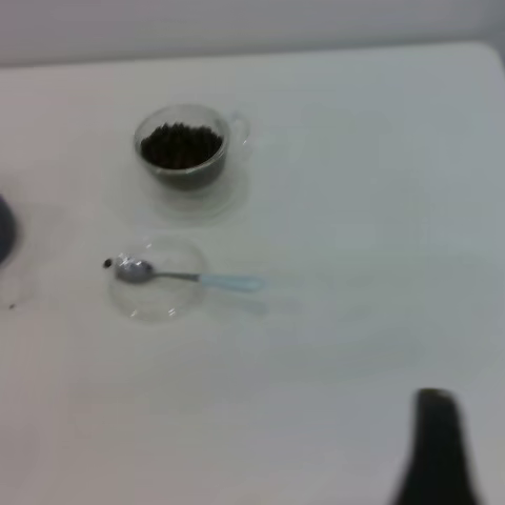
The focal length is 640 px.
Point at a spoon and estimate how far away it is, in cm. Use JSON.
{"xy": [134, 270], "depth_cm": 57.5}
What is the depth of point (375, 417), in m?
0.51
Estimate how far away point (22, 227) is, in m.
0.61
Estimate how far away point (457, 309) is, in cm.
56.6
